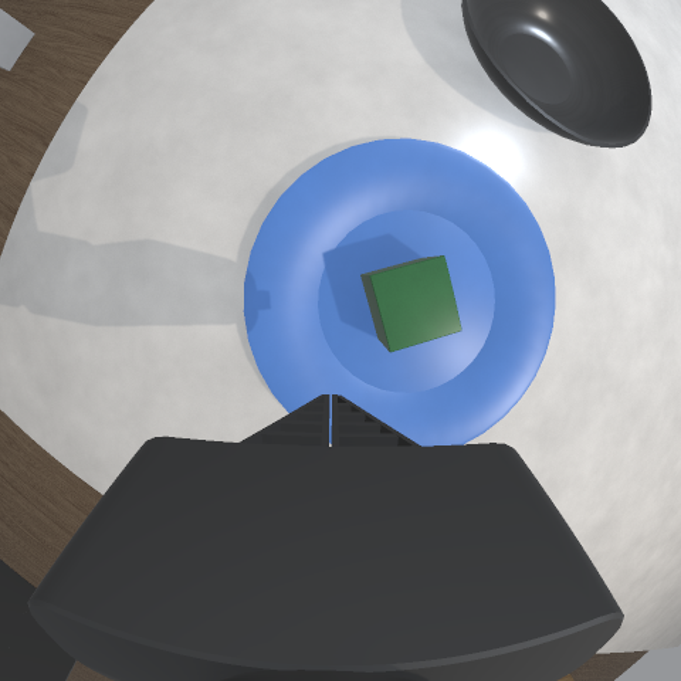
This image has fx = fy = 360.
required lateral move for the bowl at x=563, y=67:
Right
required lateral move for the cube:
Right
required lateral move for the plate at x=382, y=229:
Right
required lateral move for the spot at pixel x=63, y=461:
Left
